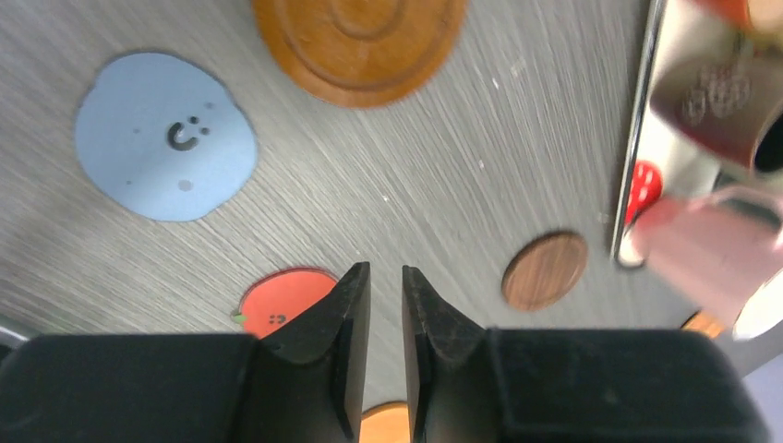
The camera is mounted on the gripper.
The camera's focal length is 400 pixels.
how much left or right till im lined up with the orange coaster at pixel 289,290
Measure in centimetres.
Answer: Around 6.8 centimetres to the left.
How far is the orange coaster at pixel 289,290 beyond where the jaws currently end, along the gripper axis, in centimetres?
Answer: Still 6.2 centimetres.
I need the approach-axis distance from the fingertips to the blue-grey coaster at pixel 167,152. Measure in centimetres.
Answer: That'd be 8.0 centimetres.
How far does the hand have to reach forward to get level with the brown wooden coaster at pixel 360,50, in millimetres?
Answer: 120 millimetres.
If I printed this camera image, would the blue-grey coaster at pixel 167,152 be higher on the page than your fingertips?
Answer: Yes.
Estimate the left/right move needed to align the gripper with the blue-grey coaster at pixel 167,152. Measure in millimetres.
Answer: About 114 millimetres to the left.
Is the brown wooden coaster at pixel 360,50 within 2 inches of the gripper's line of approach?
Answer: Yes
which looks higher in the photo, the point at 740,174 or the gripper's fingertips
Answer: In the photo, the point at 740,174 appears higher than the gripper's fingertips.
